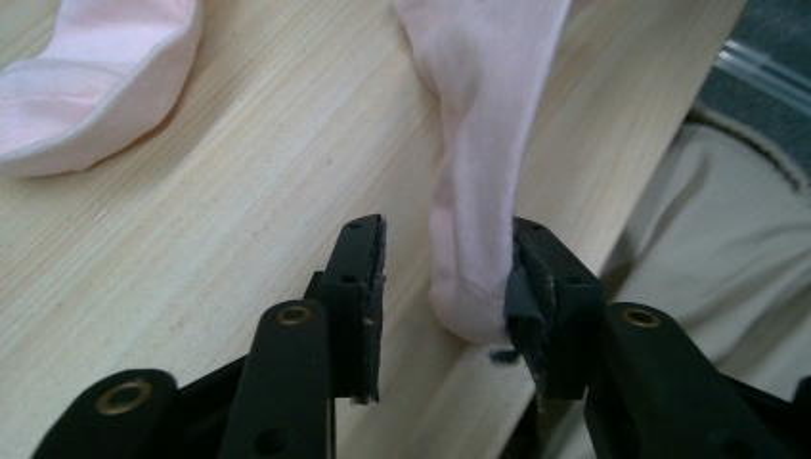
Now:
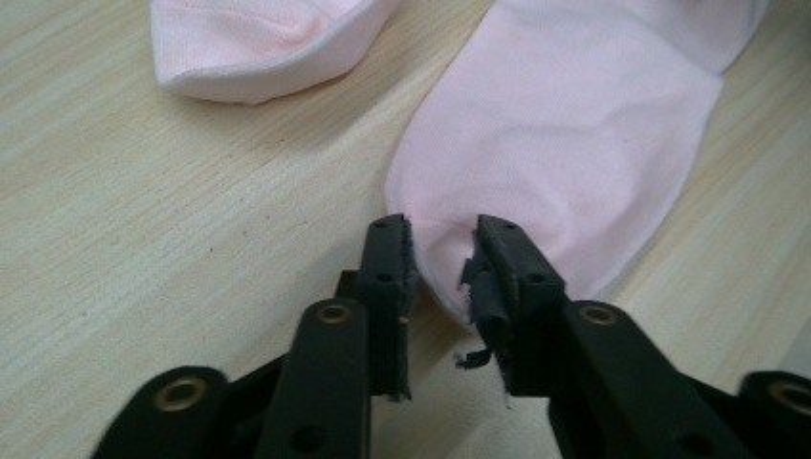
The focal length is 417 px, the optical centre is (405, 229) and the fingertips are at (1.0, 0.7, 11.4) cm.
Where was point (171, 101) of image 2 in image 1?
[10, 184]
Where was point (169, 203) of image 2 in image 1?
[16, 274]
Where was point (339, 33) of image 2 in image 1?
[121, 96]
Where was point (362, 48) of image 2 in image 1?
[167, 100]
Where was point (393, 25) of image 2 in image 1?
[205, 71]
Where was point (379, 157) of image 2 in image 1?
[202, 191]
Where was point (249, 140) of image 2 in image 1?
[85, 202]
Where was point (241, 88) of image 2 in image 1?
[56, 161]
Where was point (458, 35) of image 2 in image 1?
[266, 64]
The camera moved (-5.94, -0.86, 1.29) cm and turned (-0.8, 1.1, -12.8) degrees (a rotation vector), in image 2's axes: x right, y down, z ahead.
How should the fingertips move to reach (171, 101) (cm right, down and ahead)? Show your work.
Match in image 1: (10, 184)
Lens distortion: small
With the camera's turn undone = (10, 184) rotated by (0.8, -1.1, 12.8) degrees = (14, 88)
Parallax in x = 14 - 171 = -157 px
Pixels from centre = 14 - 405 = -391 px
Depth = (focal length * move right - pixels from centre * move ahead) / parallax = (417 * (-5.94) - (-391) * 1.29) / (-157) = (-2476.98 - (-504.39)) / (-157) = -1972.59 / (-157) = 12.6 cm
Right of the camera = (x - centre x) * depth / focal length = (171 - 405) * 12.6 / 417 = -7.1 cm
Down from the camera = (y - centre y) * depth / focal length = (101 - 229) * 12.6 / 417 = -3.9 cm
From the fingertips = (right, down, depth) - fingertips = (-7.1, -3.9, 12.6) - (1.0, 0.7, 11.4) = (-8.1, -4.6, 1.2) cm
Between the fingers? no
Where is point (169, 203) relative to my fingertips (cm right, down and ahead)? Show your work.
Match in image 1: (16, 274)
Lens distortion: small
With the camera's turn undone = (16, 274) rotated by (0.8, -1.1, 12.8) degrees = (1, 179)
Parallax in x = 1 - 169 = -168 px
Pixels from centre = 1 - 405 = -404 px
Depth = (focal length * move right - pixels from centre * move ahead) / parallax = (417 * (-5.94) - (-404) * 1.29) / (-168) = (-2476.98 - (-521.16)) / (-168) = -1955.82 / (-168) = 11.6 cm
Right of the camera = (x - centre x) * depth / focal length = (169 - 405) * 11.6 / 417 = -6.6 cm
Down from the camera = (y - centre y) * depth / focal length = (203 - 229) * 11.6 / 417 = -0.7 cm
From the fingertips = (right, down, depth) - fingertips = (-6.6, -0.7, 11.6) - (1.0, 0.7, 11.4) = (-7.6, -1.4, 0.2) cm
Between the fingers? no
